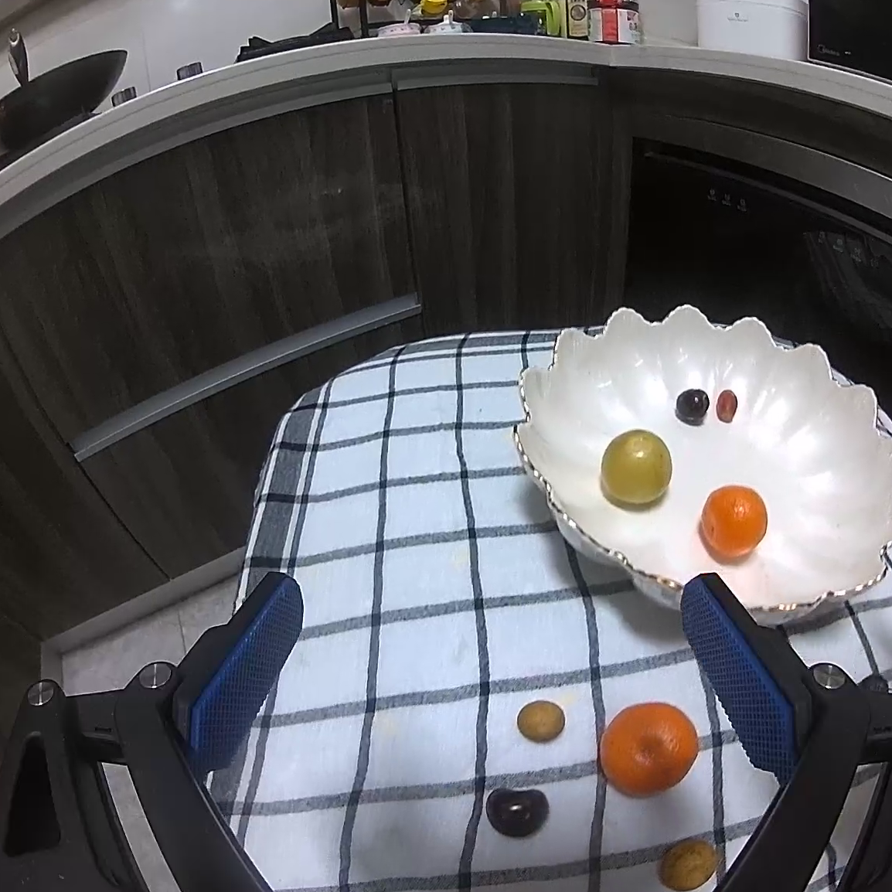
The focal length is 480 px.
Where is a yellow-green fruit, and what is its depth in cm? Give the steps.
Position in the image: (637, 468)
Edges: (636, 430), (636, 508)
Size in pixels = 508 - 430 = 78 px
True size ~ 5.1 cm
Depth = focal length * true size / size in pixels = 480 * 5.1 / 78 = 31.4 cm
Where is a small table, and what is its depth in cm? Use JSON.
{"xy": [374, 505], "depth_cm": 32.6}
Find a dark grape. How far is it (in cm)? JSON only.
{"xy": [692, 406], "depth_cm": 35.8}
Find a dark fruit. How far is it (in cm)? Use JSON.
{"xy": [517, 812], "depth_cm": 16.3}
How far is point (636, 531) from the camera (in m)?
0.295
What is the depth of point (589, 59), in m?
0.557
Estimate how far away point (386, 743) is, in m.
0.206
